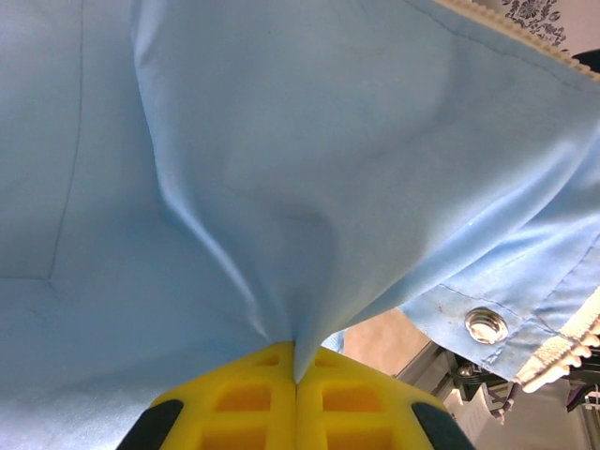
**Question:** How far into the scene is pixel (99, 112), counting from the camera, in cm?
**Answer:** 18.3 cm.

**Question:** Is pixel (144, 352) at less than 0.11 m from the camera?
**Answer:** nope

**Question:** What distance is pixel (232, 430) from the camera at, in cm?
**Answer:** I'd estimate 6.0 cm.

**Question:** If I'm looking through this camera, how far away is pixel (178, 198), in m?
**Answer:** 0.180 m or so.

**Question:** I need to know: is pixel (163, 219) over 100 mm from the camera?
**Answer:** yep

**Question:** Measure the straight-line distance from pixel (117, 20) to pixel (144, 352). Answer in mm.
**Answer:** About 169 mm apart.

